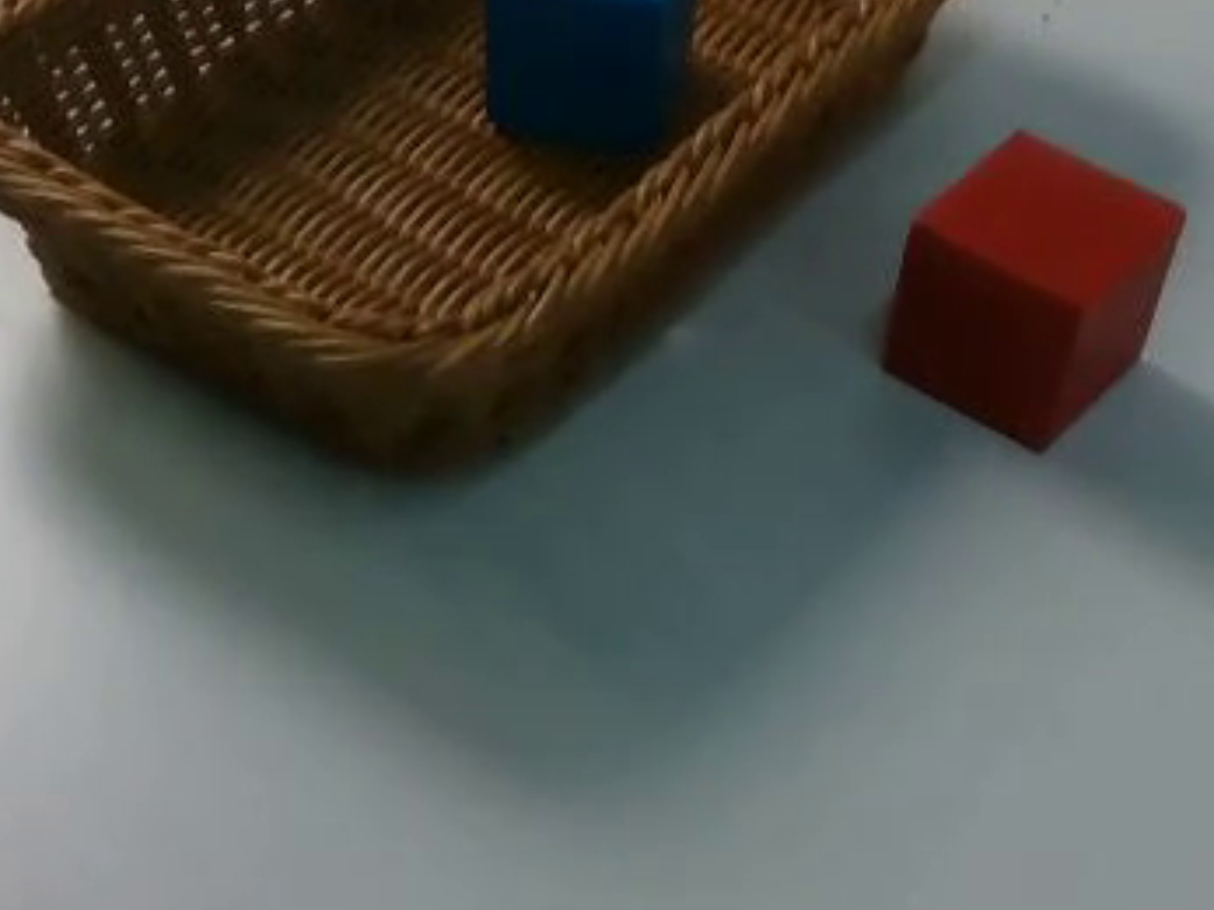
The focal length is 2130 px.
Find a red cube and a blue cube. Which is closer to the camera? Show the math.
Red cube: at (1033, 288), depth: about 51.2 cm
Blue cube: at (600, 8), depth: about 57.8 cm
Depths: 51.2 < 57.8
Closer: red cube
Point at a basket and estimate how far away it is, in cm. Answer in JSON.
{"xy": [201, 201], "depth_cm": 60.1}
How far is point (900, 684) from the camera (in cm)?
49.4
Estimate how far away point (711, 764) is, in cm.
48.0
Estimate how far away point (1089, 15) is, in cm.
67.1
